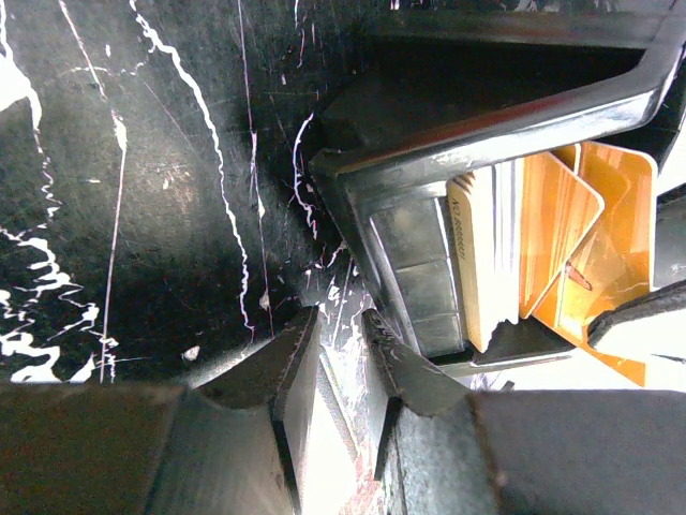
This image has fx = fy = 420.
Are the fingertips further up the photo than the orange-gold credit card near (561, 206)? no
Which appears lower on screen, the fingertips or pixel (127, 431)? pixel (127, 431)
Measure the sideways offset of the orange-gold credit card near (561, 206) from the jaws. 6.3 cm to the right
